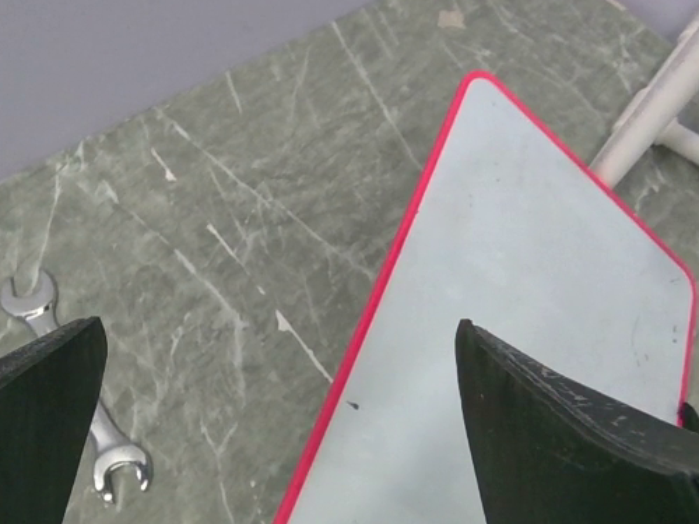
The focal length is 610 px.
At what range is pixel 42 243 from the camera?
0.54 metres

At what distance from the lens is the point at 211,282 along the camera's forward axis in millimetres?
539

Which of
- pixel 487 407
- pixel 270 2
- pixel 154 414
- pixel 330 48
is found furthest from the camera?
pixel 330 48

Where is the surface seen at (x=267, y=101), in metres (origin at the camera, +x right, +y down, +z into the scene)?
(-0.090, -0.175, 0.653)

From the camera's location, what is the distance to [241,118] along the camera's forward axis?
0.64 metres

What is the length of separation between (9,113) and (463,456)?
48.2 cm

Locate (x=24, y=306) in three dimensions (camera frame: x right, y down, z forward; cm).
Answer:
(-28.3, 3.9, 50.3)

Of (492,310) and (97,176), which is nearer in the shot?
(492,310)

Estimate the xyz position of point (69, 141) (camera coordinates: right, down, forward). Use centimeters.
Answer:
(-28.6, -12.3, 59.4)

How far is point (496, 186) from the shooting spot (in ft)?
1.42

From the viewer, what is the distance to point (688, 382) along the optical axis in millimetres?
546

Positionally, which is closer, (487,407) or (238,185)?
(487,407)

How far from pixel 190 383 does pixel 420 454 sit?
22.8 cm

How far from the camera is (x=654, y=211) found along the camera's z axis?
637 mm

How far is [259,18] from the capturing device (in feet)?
2.12

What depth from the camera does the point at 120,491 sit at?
1.462ft

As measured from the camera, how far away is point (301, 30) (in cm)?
70.7

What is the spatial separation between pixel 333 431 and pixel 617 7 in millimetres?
723

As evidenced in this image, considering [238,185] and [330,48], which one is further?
[330,48]

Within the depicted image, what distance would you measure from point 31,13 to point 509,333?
1.470ft

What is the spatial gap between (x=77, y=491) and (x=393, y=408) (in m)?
0.27

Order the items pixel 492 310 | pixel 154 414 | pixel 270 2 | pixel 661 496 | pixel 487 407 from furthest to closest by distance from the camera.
1. pixel 270 2
2. pixel 154 414
3. pixel 492 310
4. pixel 487 407
5. pixel 661 496
